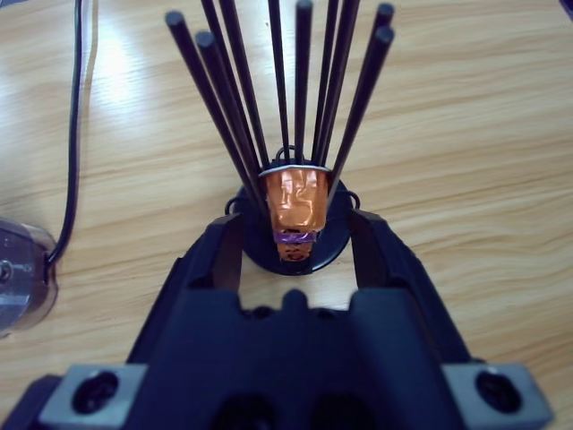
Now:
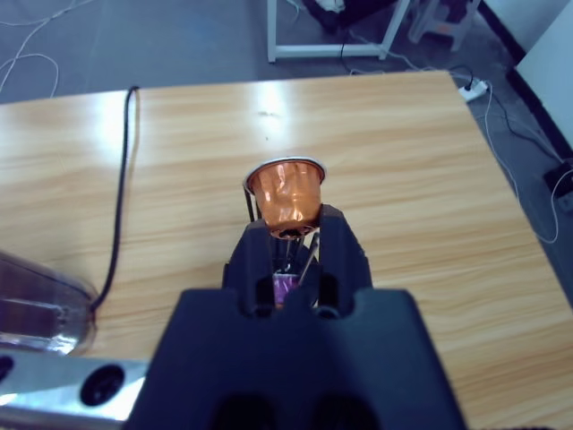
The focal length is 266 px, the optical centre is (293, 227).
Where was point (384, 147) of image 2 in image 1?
[435, 27]
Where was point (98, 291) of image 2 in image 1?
[55, 241]
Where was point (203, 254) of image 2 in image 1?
[187, 187]
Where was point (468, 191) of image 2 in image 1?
[556, 85]
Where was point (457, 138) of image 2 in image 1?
[534, 15]
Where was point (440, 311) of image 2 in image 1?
[524, 249]
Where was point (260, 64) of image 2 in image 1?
out of view
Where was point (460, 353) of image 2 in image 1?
[551, 306]
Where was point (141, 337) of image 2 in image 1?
[114, 297]
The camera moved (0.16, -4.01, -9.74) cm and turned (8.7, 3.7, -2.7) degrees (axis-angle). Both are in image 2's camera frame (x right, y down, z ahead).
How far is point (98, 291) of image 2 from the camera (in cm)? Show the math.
Same point in image 1: (55, 241)
Lens distortion: small
With the camera's turn undone = (55, 241) rotated by (-8.7, -3.7, 2.7) degrees = (16, 272)
Disparity in x = 16 - 98 = -82 px
Pixels from centre = 16 - 293 = -277 px
Depth = (focal length * move right - pixels from centre * move ahead) / disparity = (266 * 0.16 - (-277) * (-9.74)) / (-82) = (42.56 - 2697.98) / (-82) = -2655.42 / (-82) = 32.4 cm
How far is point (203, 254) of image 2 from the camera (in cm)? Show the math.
Same point in image 1: (187, 187)
Lens distortion: small
With the camera's turn undone = (187, 187) rotated by (-8.7, -3.7, 2.7) degrees = (169, 222)
Disparity in x = 169 - 203 = -34 px
Pixels from centre = 169 - 293 = -124 px
Depth = (focal length * move right - pixels from centre * move ahead) / disparity = (266 * 0.16 - (-124) * (-9.74)) / (-34) = (42.56 - 1207.76) / (-34) = -1165.2 / (-34) = 34.3 cm
